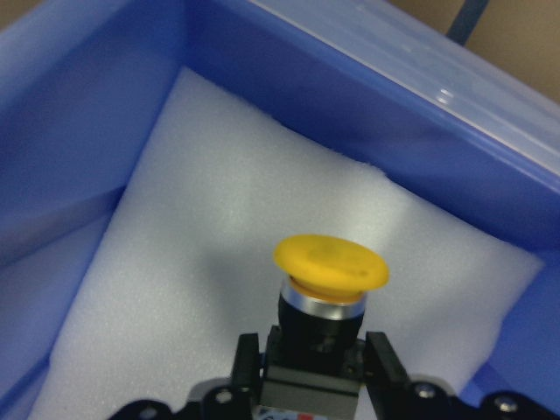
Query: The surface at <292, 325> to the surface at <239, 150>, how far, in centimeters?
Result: The distance is about 7.1 centimeters.
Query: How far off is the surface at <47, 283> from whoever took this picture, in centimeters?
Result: Around 13.4 centimeters.
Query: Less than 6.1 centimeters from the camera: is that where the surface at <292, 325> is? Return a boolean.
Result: false
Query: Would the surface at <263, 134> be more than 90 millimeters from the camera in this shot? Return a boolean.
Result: true
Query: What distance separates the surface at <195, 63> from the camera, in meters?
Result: Roughly 0.152 meters.
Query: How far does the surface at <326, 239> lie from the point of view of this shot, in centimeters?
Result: It's roughly 15.0 centimeters from the lens.
